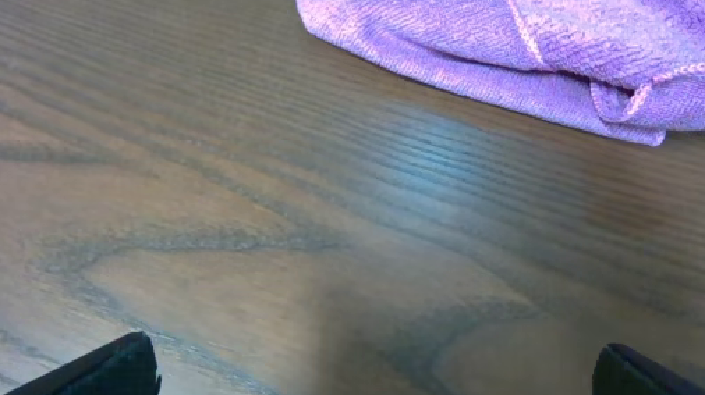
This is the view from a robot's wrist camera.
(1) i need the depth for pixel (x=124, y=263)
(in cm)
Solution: Around 18.0 cm
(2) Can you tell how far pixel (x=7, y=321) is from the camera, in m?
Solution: Around 0.170 m
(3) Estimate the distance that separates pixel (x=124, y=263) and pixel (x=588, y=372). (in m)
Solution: Around 0.183 m
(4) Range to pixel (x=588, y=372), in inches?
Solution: Around 6.4 in
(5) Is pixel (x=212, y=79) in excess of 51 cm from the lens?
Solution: No
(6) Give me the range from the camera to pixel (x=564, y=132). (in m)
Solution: Around 0.210 m
